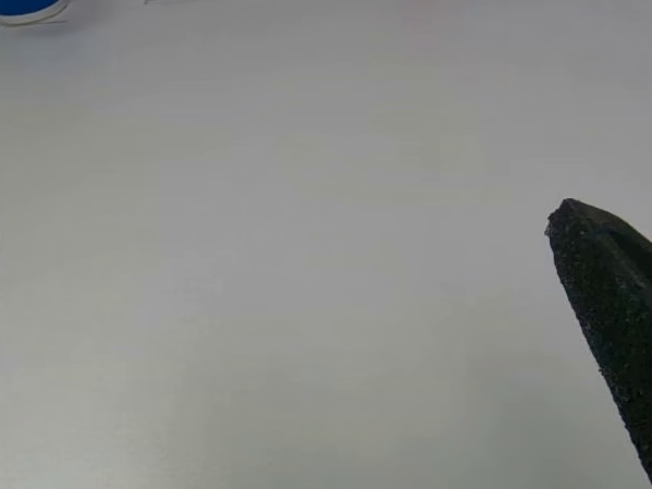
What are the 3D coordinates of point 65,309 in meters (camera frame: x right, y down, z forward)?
(-0.109, 0.027, 0.282)

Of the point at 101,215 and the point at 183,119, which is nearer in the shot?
the point at 101,215

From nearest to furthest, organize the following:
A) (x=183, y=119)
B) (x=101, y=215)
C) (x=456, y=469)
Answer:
(x=456, y=469) → (x=101, y=215) → (x=183, y=119)

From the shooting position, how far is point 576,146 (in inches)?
14.04

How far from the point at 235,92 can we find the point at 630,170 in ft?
0.680

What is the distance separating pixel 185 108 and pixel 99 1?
18.4 cm

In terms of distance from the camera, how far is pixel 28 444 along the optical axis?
236 millimetres

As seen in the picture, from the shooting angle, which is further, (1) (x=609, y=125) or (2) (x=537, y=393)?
(1) (x=609, y=125)

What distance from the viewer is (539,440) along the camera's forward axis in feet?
0.783

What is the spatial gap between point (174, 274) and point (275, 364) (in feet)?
0.215

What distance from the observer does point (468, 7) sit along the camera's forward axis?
473 mm

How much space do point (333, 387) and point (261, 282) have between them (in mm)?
60

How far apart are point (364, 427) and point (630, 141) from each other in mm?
208

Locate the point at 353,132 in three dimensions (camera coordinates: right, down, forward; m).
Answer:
(0.013, -0.058, 0.370)

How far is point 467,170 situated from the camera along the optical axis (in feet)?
1.129

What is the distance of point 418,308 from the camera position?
28.1 centimetres

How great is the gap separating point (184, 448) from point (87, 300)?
86mm

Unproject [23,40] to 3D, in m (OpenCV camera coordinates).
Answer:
(-0.214, -0.145, 0.471)

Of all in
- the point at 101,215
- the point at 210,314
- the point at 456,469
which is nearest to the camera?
the point at 456,469

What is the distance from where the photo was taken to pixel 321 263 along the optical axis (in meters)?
0.301

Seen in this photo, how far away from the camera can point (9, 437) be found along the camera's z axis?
238 mm

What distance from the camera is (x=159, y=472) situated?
22.9 cm

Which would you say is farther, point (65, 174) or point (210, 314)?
point (65, 174)
